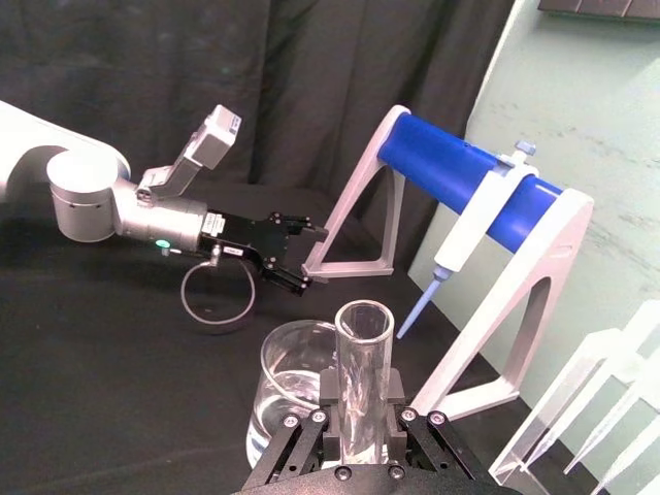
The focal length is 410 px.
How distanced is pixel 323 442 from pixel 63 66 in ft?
2.69

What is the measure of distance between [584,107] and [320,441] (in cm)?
82.3

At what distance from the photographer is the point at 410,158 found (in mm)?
515

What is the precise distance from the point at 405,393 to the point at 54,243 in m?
0.51

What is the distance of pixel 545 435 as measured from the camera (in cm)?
36.8

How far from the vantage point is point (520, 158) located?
0.37 metres

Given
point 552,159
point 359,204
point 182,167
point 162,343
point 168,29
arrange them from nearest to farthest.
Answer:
point 182,167, point 162,343, point 168,29, point 552,159, point 359,204

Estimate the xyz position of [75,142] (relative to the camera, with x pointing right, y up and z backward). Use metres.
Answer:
(-0.268, 0.112, -0.426)

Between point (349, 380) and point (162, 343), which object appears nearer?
point (349, 380)

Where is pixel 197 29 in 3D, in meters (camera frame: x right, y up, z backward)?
(-0.236, 0.393, -0.722)

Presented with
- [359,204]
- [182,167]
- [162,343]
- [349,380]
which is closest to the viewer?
[349,380]

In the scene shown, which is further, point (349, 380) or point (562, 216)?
point (562, 216)

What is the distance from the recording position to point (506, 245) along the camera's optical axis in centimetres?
38.6

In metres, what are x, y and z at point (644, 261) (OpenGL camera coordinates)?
(0.511, -0.021, -0.653)

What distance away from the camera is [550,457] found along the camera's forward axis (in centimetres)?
44.4

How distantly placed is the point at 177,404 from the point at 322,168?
676 millimetres

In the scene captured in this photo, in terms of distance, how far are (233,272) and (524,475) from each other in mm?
431

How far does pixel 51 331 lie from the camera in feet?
1.39

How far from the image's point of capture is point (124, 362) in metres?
0.41

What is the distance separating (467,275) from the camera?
0.99 meters

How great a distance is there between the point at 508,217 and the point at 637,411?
20.85 inches

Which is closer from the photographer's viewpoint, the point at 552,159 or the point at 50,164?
the point at 50,164

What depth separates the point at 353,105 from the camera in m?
0.89
